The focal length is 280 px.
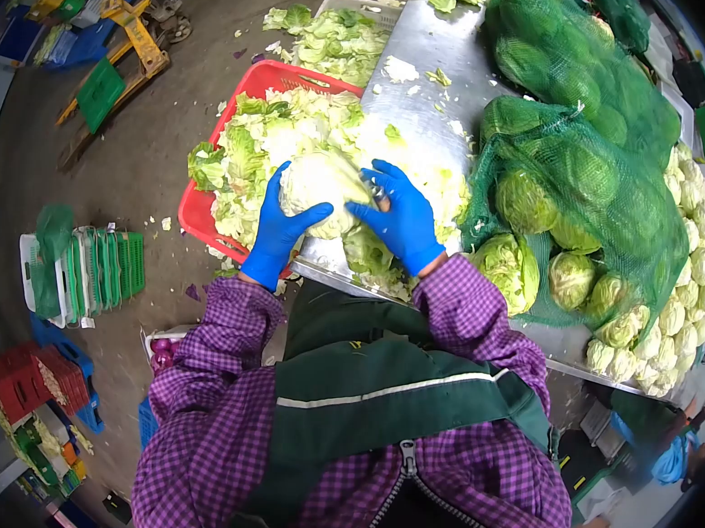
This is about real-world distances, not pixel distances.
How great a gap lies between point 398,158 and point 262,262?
29.9 cm

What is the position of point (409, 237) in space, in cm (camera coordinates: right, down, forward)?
(6.9, -3.2, 33.0)

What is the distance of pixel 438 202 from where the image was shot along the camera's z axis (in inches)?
19.02

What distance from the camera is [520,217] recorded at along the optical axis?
44.0 cm

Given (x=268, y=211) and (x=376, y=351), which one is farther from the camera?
(x=268, y=211)

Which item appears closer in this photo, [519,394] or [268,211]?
[519,394]

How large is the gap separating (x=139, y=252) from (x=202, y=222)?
0.957 m

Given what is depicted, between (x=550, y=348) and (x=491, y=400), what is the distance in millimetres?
567

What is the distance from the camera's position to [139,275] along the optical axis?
1322mm

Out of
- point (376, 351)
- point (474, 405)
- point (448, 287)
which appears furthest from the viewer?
point (448, 287)

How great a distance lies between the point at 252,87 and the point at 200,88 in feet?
2.813

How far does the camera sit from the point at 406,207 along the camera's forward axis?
32.7 centimetres

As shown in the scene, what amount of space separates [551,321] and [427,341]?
0.977ft

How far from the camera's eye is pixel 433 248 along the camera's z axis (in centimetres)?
34.2

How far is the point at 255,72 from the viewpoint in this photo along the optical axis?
0.668 metres

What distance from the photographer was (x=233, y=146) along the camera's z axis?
0.657m

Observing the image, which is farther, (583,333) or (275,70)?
(275,70)

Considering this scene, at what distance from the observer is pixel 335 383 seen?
0.675 ft

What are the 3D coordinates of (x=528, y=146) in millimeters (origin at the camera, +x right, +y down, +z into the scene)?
(296, -193, 365)

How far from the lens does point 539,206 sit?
40.9cm

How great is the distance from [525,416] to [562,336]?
0.575m

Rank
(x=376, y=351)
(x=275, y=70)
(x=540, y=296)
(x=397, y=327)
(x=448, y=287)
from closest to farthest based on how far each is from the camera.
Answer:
(x=376, y=351) < (x=448, y=287) < (x=397, y=327) < (x=540, y=296) < (x=275, y=70)

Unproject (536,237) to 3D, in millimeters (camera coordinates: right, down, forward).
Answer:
(408, -57, 517)
